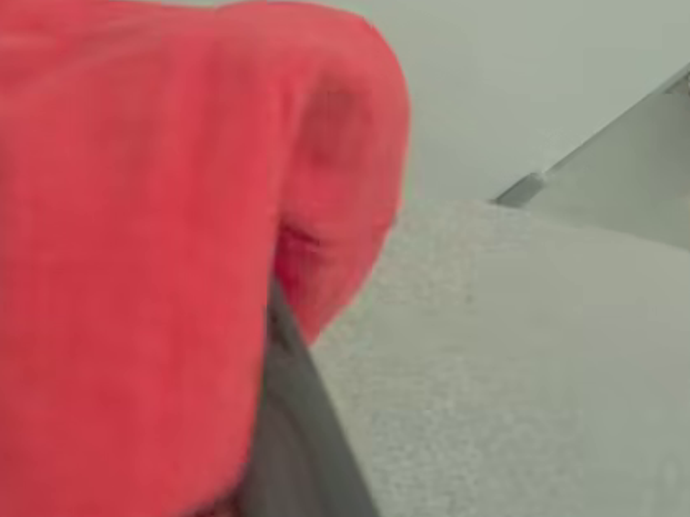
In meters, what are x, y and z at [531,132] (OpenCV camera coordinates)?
(0.208, -0.147, 0.992)

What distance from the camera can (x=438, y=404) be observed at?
329mm

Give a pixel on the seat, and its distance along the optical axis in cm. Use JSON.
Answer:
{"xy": [588, 473], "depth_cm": 37.7}

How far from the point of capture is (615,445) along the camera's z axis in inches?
16.01

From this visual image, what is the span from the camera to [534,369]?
39.6 centimetres

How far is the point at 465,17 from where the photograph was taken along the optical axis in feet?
2.534

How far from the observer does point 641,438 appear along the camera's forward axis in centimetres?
43.0

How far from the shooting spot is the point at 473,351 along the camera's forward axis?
368 mm

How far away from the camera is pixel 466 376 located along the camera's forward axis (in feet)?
1.160

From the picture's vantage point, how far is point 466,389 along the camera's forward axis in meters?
0.348

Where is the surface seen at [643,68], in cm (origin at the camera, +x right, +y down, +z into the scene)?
(32.2, -21.2, 97.0)
